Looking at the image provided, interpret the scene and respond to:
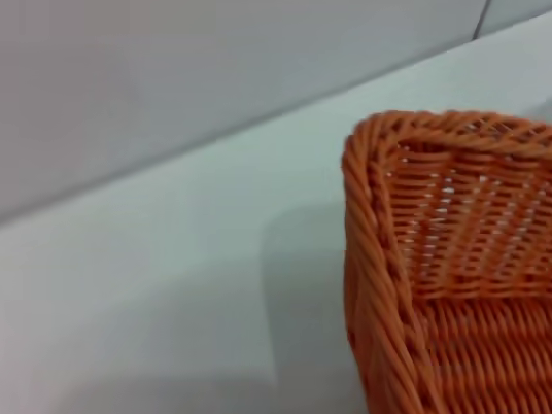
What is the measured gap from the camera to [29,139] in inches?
17.52

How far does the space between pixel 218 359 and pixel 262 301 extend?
5.2 cm

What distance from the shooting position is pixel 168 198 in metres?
0.49

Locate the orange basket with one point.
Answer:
[468, 311]

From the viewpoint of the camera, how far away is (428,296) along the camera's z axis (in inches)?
17.74

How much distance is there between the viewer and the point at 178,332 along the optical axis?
1.387ft

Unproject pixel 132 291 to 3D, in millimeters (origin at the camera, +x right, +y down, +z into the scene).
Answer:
(-100, 60, 439)

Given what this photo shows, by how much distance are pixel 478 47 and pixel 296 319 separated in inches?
14.09

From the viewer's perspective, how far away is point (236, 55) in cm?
49.3

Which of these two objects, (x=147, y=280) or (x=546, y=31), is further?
(x=546, y=31)

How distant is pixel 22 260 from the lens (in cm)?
44.9

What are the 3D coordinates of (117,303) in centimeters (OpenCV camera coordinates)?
(-10.9, 6.7, 43.3)

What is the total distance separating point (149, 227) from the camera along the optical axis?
0.47 metres

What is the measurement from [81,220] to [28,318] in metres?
0.08

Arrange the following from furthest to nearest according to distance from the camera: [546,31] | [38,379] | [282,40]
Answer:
[546,31], [282,40], [38,379]

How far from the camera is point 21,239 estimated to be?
1.504 ft

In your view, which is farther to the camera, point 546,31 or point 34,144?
point 546,31

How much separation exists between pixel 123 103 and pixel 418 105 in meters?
0.27
